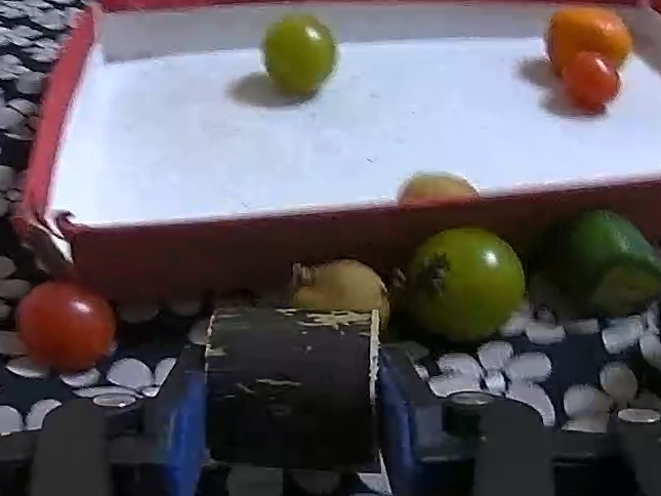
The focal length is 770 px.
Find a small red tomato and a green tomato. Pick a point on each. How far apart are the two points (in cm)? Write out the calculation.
Small red tomato: pixel (69, 328), depth ≈ 20.3 cm
Green tomato: pixel (466, 282), depth ≈ 20.8 cm
Offset across the image ≈ 11.0 cm
Depth offset = 20.8 - 20.3 = 0.5 cm
Total distance = √(offset across the image² + depth offset²) = √(11.0² + 0.5²) = 11.0 cm
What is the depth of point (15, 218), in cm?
21.1
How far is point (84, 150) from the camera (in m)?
0.30
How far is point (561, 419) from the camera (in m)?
0.18
